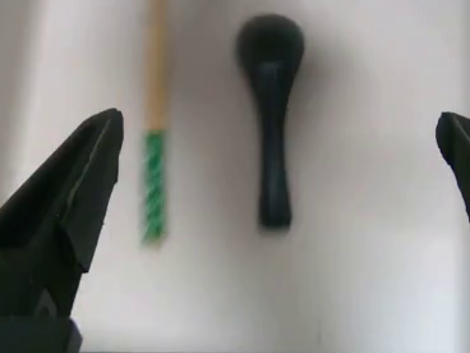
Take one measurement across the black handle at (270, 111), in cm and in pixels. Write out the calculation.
Physical size ≈ 14.3 cm
Edge pixels: (270, 15), (270, 228)
Apparent size = 228 − 15 = 213 px
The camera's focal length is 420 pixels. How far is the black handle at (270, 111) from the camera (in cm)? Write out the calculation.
Depth = focal length × physical size ÷ apparent size = 420 × 14.3 ÷ 213 = 28.2 cm
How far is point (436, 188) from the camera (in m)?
0.272
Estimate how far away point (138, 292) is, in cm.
26.7
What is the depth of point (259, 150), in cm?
28.0
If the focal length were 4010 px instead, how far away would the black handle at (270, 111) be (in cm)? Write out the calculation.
Depth = focal length × physical size ÷ apparent size = 4010 × 14.3 ÷ 213 = 269.2 cm
